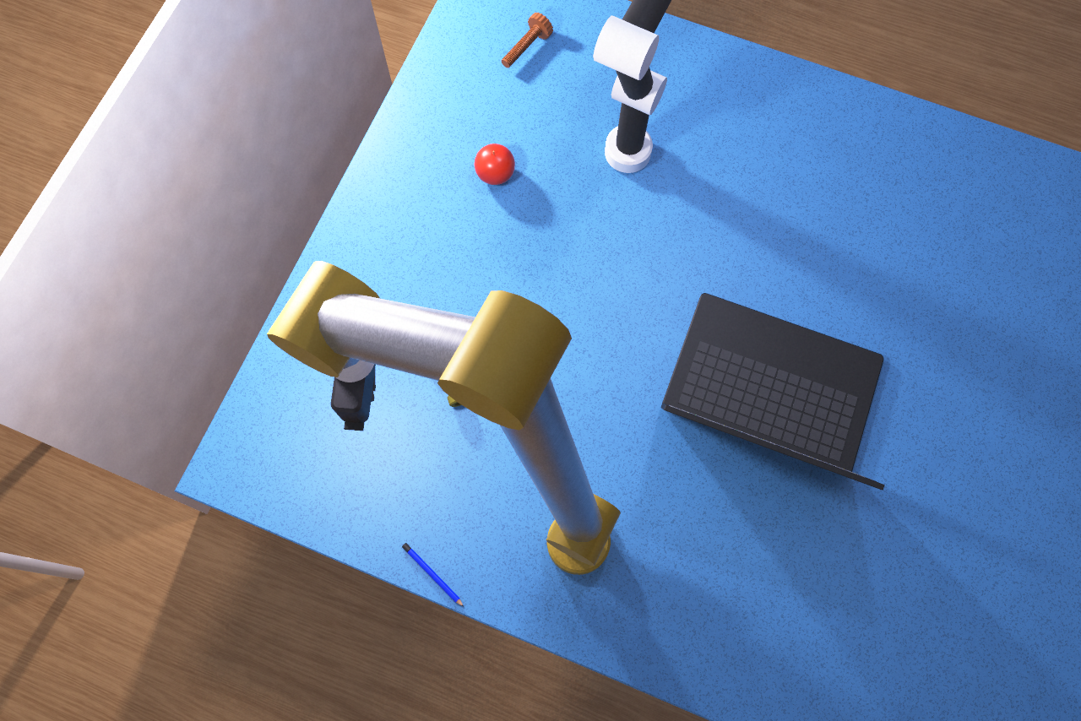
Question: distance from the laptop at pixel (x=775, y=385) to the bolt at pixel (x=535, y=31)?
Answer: I get 0.76 m.

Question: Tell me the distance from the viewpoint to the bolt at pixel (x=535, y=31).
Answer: Maybe 1.65 m.

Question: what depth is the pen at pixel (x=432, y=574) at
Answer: Its depth is about 1.37 m.

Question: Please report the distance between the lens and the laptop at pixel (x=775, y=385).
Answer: Estimated at 1.46 m.

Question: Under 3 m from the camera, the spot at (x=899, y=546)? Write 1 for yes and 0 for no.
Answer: 1

